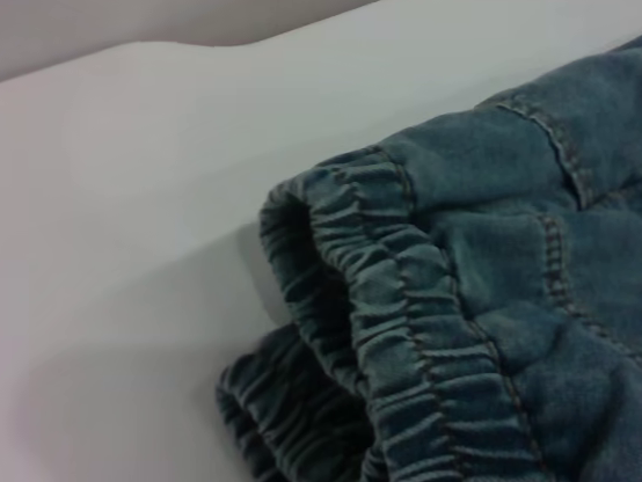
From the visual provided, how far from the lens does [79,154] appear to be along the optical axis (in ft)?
0.98

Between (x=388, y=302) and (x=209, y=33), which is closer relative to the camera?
(x=388, y=302)

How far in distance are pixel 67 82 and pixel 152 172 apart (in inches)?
2.56

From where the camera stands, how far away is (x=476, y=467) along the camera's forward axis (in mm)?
194

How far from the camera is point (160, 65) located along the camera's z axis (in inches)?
13.13

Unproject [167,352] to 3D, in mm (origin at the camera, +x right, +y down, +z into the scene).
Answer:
(-55, 40, 252)

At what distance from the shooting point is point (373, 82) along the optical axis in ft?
1.10

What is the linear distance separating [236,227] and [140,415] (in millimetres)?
83

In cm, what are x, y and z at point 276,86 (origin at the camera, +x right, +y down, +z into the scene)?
(-2.1, -7.2, 33.0)

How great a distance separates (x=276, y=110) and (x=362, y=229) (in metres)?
0.12

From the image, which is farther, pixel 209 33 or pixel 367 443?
pixel 209 33

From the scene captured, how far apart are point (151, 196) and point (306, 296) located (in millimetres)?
93

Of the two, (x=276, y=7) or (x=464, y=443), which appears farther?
(x=276, y=7)

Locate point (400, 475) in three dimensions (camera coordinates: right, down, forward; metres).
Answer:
(0.022, 0.064, 0.192)

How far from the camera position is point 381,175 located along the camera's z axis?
0.23m

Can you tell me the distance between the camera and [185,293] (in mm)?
266

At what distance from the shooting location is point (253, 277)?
10.68 inches

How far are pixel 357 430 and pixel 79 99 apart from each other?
0.19 m

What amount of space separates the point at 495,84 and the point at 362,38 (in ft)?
0.23

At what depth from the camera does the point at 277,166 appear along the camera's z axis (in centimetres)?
30.4

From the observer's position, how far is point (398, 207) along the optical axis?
0.742 feet
